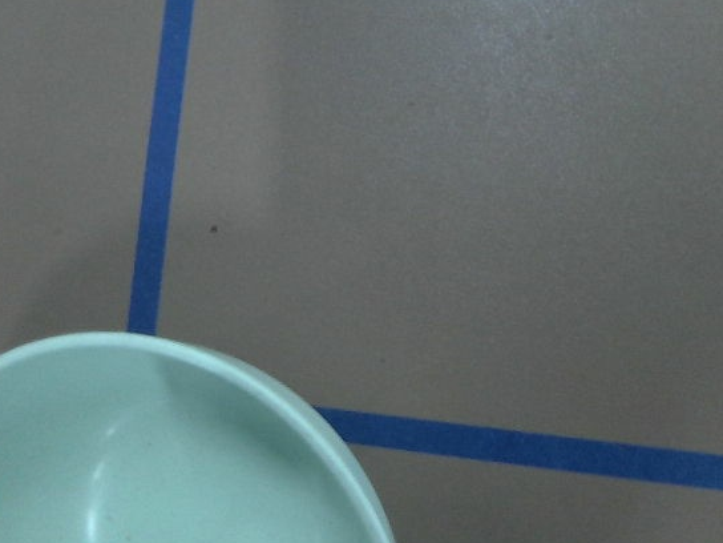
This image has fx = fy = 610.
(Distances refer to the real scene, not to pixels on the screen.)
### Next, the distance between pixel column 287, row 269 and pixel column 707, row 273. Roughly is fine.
~13 centimeters

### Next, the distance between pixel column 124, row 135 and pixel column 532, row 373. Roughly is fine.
~15 centimeters

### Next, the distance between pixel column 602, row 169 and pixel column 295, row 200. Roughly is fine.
~9 centimeters

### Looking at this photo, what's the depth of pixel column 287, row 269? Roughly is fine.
~19 centimeters

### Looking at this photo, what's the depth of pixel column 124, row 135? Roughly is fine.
~20 centimeters

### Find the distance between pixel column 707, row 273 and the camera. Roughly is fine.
~18 centimeters

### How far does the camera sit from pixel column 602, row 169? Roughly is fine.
~19 centimeters

